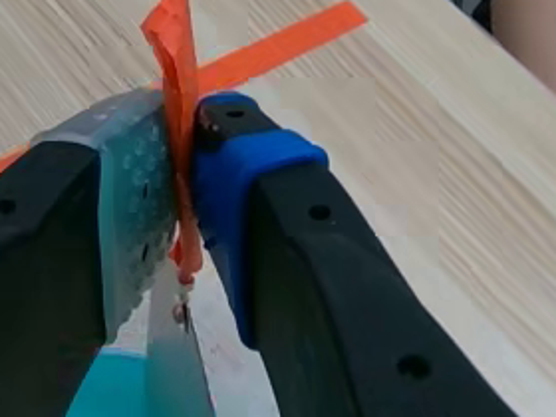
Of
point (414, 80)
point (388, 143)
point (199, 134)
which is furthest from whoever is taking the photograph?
point (414, 80)

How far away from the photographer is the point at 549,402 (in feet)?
1.159

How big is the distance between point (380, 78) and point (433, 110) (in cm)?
3.4

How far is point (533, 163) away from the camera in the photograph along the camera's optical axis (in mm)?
425

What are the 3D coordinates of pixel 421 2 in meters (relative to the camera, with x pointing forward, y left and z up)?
(0.472, -0.089, 0.127)

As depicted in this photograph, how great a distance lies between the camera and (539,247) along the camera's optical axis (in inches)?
15.60

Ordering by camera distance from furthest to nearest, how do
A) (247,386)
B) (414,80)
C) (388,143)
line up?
(414,80) > (388,143) > (247,386)

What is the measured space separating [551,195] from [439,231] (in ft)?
0.243

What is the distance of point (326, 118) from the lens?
40.5cm

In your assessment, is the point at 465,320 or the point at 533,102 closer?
the point at 465,320

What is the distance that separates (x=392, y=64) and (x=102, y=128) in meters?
0.350

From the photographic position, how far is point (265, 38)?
16.70 inches

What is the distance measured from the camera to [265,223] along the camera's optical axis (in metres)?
0.097

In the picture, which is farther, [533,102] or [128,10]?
[533,102]

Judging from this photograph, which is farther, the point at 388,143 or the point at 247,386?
the point at 388,143

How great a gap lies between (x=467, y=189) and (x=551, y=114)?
8.7 cm

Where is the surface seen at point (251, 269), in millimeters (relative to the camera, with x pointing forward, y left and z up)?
(108, 4, -8)

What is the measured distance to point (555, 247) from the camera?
0.399 metres

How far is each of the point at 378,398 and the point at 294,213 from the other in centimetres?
3.0

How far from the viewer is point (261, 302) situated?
10.4cm

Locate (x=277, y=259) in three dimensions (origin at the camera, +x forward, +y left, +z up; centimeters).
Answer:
(9.3, 0.0, -0.6)

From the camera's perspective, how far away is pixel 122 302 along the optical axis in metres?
0.116

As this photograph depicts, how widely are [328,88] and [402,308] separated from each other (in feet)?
1.146
